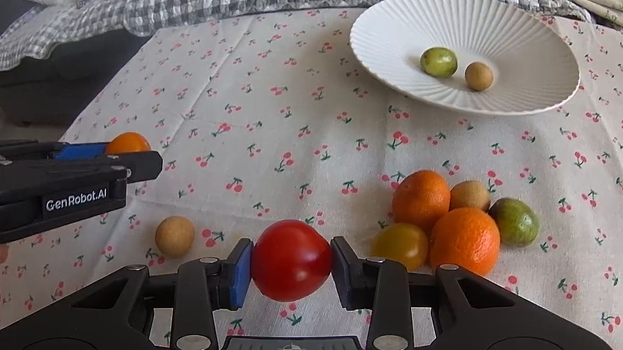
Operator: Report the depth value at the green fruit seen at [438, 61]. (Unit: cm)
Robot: 25.7 cm
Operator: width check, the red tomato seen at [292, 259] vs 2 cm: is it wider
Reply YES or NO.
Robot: YES
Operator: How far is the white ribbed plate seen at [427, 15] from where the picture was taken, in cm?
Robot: 30.9 cm
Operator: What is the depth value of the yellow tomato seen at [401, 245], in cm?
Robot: 16.8 cm
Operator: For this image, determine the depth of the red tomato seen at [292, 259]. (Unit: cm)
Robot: 12.1 cm
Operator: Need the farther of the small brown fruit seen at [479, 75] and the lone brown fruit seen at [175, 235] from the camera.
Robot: the small brown fruit
